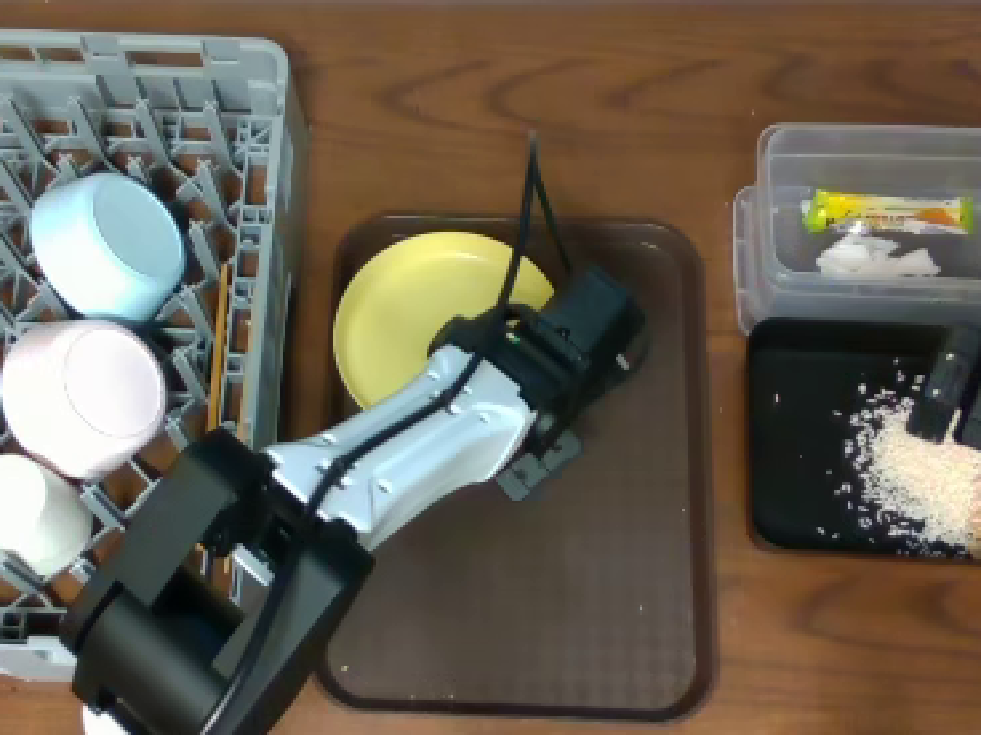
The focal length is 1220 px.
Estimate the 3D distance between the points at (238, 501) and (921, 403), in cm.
38.8
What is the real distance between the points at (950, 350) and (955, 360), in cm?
0.6
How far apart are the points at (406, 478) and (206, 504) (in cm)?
9.8
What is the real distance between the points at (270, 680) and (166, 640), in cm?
5.0
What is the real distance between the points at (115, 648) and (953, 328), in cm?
47.1
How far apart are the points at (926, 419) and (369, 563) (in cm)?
35.7
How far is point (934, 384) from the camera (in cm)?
66.5
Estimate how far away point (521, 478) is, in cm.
83.7
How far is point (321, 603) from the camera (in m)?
0.478
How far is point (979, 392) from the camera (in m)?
0.643
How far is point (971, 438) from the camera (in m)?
0.642
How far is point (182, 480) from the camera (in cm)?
49.7
